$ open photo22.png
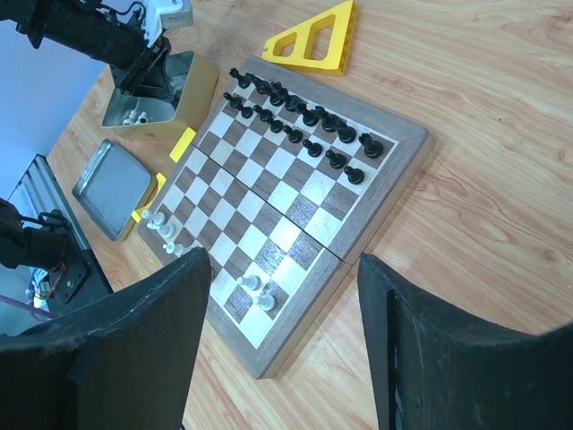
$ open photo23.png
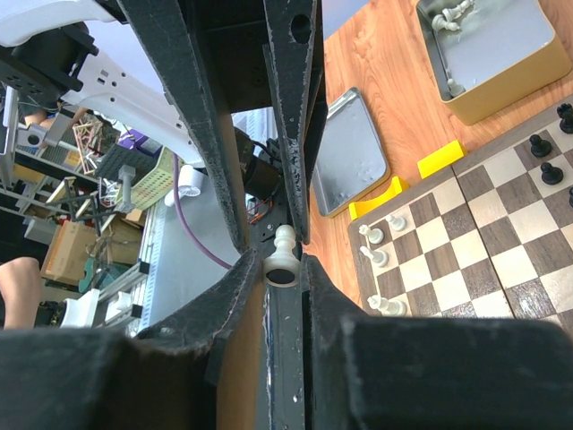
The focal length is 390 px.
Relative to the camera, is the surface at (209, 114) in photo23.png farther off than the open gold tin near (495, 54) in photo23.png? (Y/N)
N
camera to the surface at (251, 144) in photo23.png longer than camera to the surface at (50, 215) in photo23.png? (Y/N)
N
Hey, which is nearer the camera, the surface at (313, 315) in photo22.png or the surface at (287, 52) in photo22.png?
the surface at (313, 315) in photo22.png
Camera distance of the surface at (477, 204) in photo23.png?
around 360 mm
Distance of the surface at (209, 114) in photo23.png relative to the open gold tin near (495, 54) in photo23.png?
around 425 mm
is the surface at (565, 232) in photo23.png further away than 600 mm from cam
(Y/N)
N
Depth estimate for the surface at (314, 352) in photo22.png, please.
around 371 mm
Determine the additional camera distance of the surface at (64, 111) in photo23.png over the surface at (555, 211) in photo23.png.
around 572 mm
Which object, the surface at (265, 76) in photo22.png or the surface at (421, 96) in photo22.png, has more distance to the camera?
the surface at (265, 76) in photo22.png
